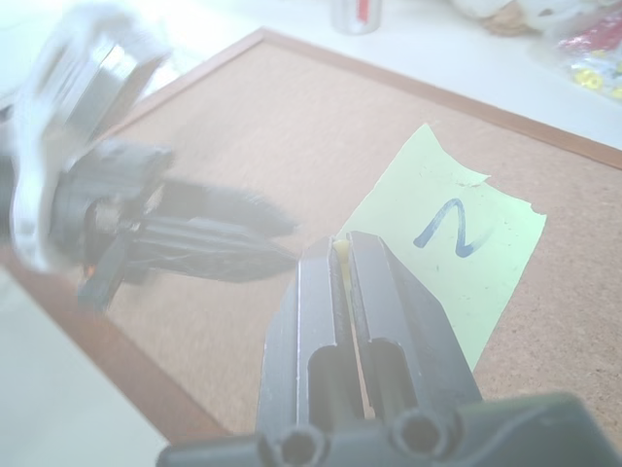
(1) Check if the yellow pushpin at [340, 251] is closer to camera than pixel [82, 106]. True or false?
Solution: True.
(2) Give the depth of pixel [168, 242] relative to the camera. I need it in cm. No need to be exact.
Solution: 18 cm.
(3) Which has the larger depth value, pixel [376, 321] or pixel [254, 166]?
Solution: Pixel [254, 166].
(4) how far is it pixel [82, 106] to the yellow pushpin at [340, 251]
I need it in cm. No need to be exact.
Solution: 11 cm.
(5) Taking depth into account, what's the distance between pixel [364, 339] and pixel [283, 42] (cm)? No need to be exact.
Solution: 36 cm.
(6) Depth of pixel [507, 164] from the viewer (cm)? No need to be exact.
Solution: 25 cm.
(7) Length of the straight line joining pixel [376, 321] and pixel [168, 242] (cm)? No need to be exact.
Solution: 13 cm.
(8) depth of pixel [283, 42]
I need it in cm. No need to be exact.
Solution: 36 cm.
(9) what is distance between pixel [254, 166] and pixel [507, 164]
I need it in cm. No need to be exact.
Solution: 17 cm.
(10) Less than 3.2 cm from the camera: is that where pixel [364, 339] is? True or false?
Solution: False.
